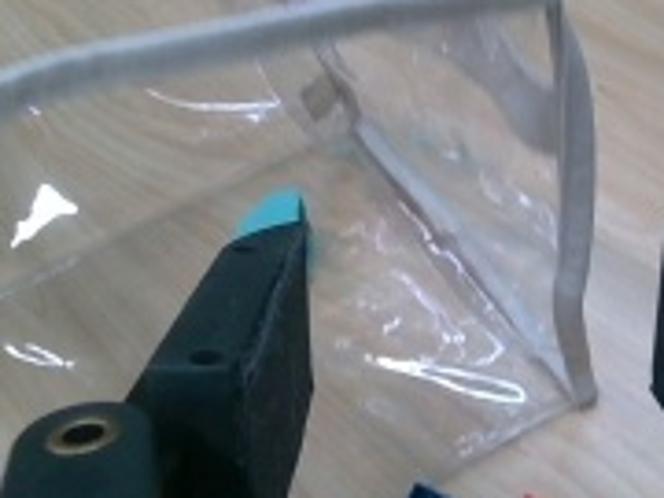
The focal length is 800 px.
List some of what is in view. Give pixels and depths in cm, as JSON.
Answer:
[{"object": "bag wall", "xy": [426, 285], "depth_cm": 37.0}]

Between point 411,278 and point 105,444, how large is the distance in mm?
310

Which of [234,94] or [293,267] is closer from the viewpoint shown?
[293,267]

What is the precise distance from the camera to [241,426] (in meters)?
0.072

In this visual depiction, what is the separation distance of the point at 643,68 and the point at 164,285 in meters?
0.279

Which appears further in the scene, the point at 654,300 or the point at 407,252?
the point at 407,252

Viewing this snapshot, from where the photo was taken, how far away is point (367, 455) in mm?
328

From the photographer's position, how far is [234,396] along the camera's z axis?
0.234 feet

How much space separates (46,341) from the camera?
39.4 centimetres

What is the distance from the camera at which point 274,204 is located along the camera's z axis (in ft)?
1.230

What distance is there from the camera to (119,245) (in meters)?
0.420

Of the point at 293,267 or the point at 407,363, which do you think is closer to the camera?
the point at 293,267

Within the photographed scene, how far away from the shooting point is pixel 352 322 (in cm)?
36.6

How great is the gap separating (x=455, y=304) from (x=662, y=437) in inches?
4.10

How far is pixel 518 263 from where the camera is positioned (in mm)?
367

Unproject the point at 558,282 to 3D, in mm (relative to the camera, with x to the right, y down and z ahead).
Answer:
(72, 11, 249)

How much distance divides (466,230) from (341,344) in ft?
0.269

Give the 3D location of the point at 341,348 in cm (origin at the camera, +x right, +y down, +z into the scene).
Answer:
(0.5, 4.4, 35.9)
